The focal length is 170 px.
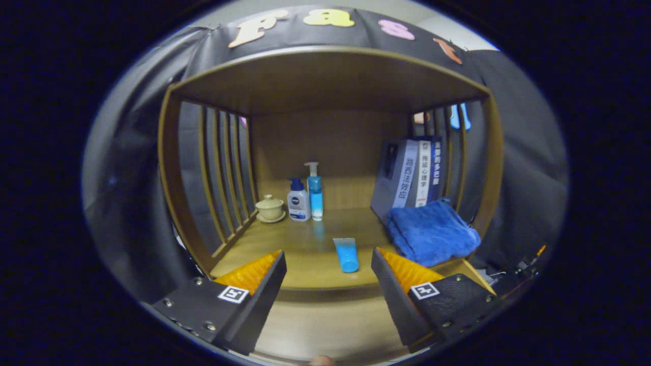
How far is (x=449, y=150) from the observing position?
32.7 centimetres

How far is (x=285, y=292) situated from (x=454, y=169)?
18.34 inches

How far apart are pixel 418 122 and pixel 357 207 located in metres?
0.388

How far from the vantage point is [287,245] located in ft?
1.116

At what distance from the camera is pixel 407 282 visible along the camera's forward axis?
82 mm

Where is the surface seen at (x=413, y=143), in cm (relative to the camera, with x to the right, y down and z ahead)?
(19.3, -12.3, 34.0)

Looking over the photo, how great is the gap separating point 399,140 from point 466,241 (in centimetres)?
30.9

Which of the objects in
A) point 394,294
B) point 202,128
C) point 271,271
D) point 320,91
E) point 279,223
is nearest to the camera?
point 394,294

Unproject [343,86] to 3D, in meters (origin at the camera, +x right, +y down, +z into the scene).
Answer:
(0.026, -0.243, 0.278)

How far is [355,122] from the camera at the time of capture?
0.485 metres

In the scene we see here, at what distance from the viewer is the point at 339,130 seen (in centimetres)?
49.1

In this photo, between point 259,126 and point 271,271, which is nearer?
point 271,271

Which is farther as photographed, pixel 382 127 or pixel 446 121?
pixel 382 127

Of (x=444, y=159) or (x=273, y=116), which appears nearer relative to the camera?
(x=444, y=159)

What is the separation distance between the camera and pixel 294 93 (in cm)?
30.8

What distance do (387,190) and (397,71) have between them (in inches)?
13.08

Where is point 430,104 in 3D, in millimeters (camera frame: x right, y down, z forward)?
(265, -260, 327)

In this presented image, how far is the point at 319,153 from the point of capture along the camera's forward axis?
506 millimetres

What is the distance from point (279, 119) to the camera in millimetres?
473

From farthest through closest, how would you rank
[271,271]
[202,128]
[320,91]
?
[320,91] > [202,128] > [271,271]

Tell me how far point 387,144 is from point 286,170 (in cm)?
32.3

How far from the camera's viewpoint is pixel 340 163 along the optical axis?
51.3 centimetres

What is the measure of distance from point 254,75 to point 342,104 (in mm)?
282
